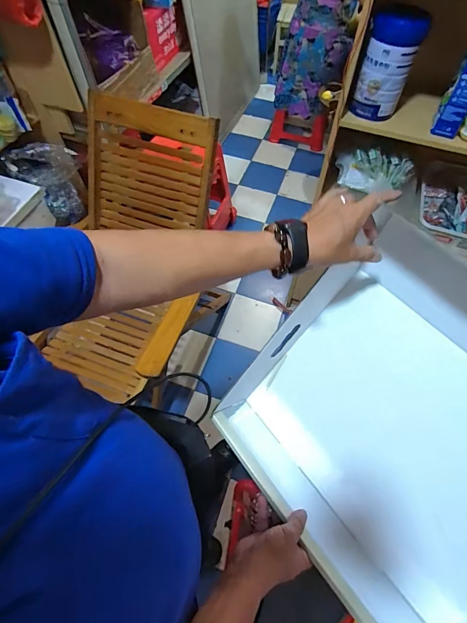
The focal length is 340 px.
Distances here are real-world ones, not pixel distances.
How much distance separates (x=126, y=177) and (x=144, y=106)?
23.8cm

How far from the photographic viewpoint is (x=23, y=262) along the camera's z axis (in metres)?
0.258

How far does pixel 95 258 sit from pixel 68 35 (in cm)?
107.9

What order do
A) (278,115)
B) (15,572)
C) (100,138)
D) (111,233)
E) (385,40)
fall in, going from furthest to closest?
1. (278,115)
2. (100,138)
3. (385,40)
4. (111,233)
5. (15,572)

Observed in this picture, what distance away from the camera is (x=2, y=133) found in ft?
3.568

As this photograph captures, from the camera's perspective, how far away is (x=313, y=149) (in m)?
2.056

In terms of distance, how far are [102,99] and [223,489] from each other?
4.451 feet

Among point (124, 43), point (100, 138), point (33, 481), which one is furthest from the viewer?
point (124, 43)

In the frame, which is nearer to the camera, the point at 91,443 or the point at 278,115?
the point at 91,443

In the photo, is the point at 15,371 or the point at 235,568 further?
the point at 235,568

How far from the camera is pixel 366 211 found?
15.23 inches

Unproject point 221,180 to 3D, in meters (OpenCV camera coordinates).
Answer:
(-0.050, -0.627, 1.525)

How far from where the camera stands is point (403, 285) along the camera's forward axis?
48.2cm

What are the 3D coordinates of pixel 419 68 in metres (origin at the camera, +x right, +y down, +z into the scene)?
(0.658, -0.863, 1.075)

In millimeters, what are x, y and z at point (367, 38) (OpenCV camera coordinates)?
(325, -664, 734)

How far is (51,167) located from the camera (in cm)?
124.9

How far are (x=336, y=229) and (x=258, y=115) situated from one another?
2.265m

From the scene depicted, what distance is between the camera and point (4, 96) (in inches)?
41.72

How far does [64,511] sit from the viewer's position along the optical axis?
25.0 cm

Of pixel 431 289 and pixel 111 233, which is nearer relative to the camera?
pixel 111 233

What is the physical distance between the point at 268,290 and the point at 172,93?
1133 mm

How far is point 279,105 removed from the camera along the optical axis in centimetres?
193.3

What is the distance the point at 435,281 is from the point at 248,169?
1.828 metres
